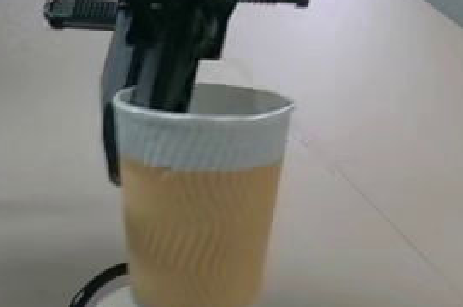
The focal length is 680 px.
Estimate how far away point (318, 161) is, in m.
0.663
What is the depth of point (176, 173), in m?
0.245
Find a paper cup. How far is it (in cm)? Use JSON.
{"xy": [199, 167], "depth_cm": 24.3}
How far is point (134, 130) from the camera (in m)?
0.242
